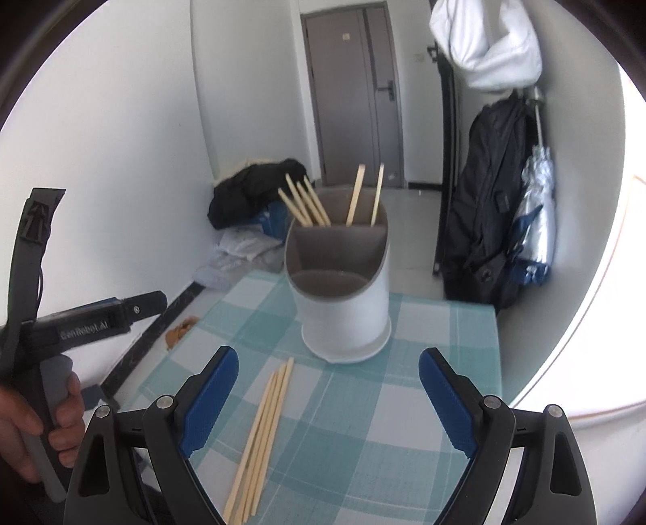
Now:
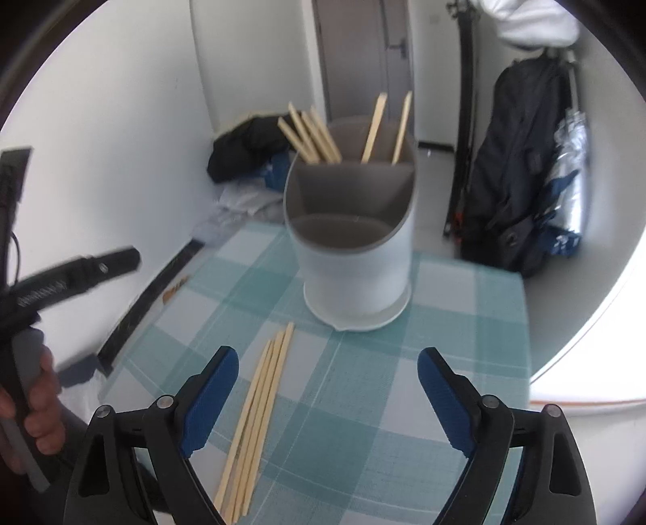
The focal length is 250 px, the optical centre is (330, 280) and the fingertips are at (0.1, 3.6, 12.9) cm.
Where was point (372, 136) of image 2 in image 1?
[354, 202]
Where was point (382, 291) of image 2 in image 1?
[366, 328]
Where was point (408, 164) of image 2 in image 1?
[382, 226]
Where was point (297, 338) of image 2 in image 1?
[297, 370]
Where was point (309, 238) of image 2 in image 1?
[305, 289]
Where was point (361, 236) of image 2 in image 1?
[346, 287]
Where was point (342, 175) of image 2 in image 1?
[331, 236]
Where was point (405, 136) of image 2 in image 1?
[380, 200]
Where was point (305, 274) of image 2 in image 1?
[302, 317]
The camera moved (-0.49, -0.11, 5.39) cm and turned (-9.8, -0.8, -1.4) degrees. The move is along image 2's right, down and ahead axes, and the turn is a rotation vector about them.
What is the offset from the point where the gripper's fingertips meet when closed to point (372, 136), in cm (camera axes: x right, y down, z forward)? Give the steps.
In image 1: (354, 202)
Lens distortion: too large to triangulate
Depth ≈ 20.0 cm
Right of the camera ≈ 3.9 cm
Down from the camera ≈ -13.3 cm
Offset = (right, down, depth) - fingertips = (3.9, -13.3, 20.0) - (0.1, 3.6, 12.9) = (3.8, -16.9, 7.1) cm
If I closed now, would that point be between the fingertips? no
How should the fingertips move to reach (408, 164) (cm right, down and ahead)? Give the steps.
In image 1: (382, 226)
Lens distortion: too large to triangulate
Depth ≈ 18.0 cm
Right of the camera ≈ 6.4 cm
Down from the camera ≈ -9.5 cm
Offset = (right, down, depth) - fingertips = (6.4, -9.5, 18.0) - (0.1, 3.6, 12.9) = (6.3, -13.1, 5.1) cm
If I closed now, would that point be between the fingertips? no
